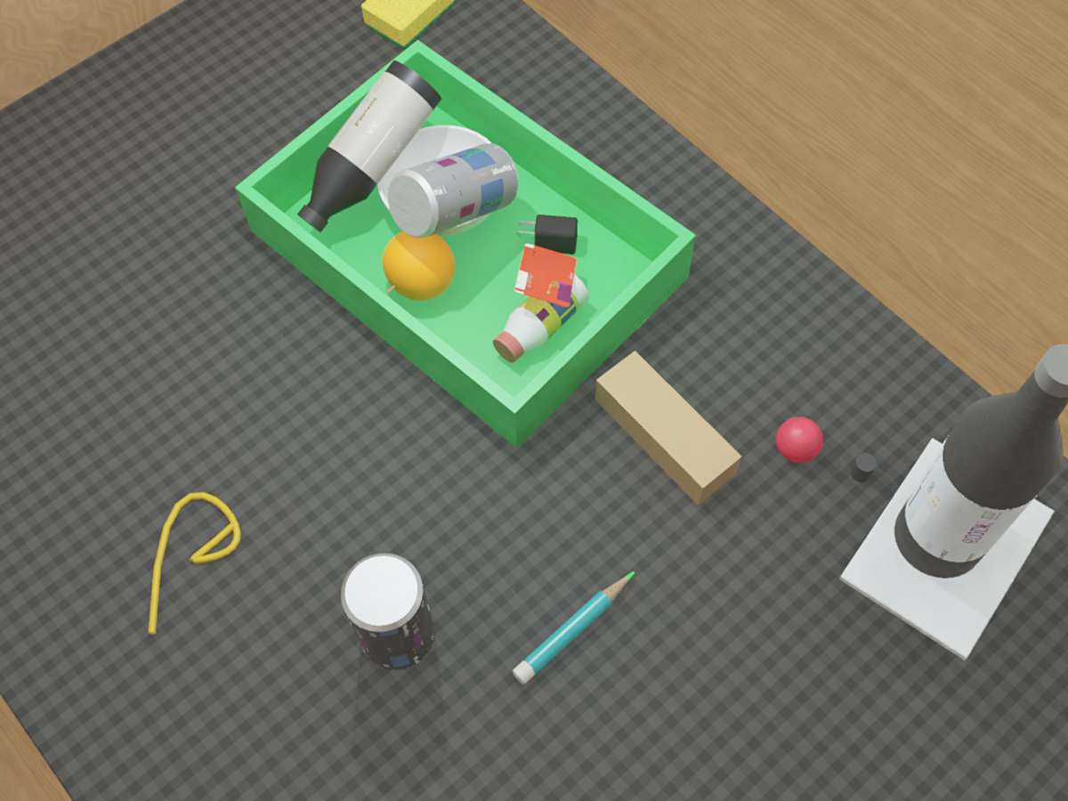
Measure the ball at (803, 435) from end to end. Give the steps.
True span: about 4.2 cm
Endpoints: (783, 456), (815, 424)
Apparent span = sqrt((815 - 783)^2 + (456 - 424)^2) = 45 px
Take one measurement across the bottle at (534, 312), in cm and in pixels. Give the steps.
True span: about 4.2 cm
Endpoints: (524, 301), (554, 332)
Apparent span = sqrt((554 - 524)^2 + (332 - 301)^2) = 43 px
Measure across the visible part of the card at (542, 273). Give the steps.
True span: about 5.3 cm
Endpoints: (520, 267), (572, 282)
Apparent span = sqrt((572 - 520)^2 + (282 - 267)^2) = 54 px
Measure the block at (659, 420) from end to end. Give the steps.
True span: about 15.2 cm
Endpoints: (609, 370), (723, 484)
Apparent span = sqrt((723 - 609)^2 + (484 - 370)^2) = 161 px
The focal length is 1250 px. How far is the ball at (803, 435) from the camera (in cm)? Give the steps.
Depth = focal length * true span / apparent span = 1250 * 4.2 / 45 = 116.7 cm
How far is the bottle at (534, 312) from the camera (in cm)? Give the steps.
Depth = focal length * true span / apparent span = 1250 * 4.2 / 43 = 122.1 cm
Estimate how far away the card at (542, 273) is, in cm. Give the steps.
Depth = focal length * true span / apparent span = 1250 * 5.3 / 54 = 122.7 cm
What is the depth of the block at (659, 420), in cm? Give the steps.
Depth = focal length * true span / apparent span = 1250 * 15.2 / 161 = 118.0 cm
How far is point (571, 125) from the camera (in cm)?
137.8
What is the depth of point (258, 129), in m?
1.382
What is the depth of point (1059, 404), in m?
0.818
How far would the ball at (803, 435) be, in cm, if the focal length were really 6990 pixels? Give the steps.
Depth = focal length * true span / apparent span = 6990 * 4.2 / 45 = 652.4 cm
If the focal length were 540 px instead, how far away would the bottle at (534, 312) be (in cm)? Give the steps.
Depth = focal length * true span / apparent span = 540 * 4.2 / 43 = 52.7 cm
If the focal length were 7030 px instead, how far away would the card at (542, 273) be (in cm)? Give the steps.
Depth = focal length * true span / apparent span = 7030 * 5.3 / 54 = 690.0 cm
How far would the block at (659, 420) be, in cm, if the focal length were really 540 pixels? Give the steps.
Depth = focal length * true span / apparent span = 540 * 15.2 / 161 = 51.0 cm
